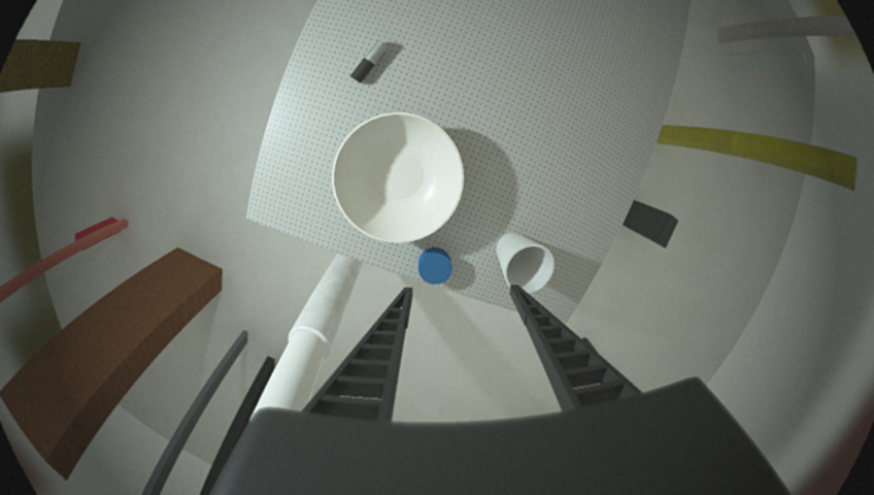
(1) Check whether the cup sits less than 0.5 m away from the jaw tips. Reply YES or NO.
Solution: YES
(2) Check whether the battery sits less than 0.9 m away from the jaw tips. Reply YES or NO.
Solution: YES
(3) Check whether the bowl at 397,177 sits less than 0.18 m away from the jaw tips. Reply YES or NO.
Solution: NO
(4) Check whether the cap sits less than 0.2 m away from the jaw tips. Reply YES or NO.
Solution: NO
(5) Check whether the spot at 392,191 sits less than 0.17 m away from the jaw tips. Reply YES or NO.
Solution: NO
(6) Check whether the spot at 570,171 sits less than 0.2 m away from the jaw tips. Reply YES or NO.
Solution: NO
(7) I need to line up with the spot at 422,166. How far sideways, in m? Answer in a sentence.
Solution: The horizontal offset in the image from the tool tip to the spot at 422,166 is 0.036 m left.
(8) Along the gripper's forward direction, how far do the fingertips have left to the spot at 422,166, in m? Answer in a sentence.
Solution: The approach depth from the fingertips to the spot at 422,166 is about 0.325 m.
